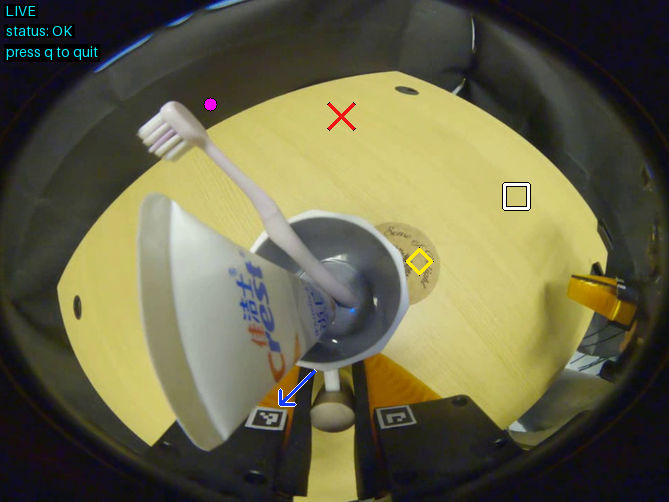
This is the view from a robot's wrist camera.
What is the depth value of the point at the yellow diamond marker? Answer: 26.6 centimeters.
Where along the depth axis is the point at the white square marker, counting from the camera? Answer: Roughly 29.9 centimeters.
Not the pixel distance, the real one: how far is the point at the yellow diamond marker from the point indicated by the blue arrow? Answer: roughly 23.8 centimeters
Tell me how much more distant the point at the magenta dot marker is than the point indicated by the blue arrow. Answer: Close to 25.5 centimeters.
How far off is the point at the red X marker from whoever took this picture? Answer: Looks like 38.3 centimeters.
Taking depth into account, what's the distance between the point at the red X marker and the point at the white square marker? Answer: Roughly 38.8 centimeters.
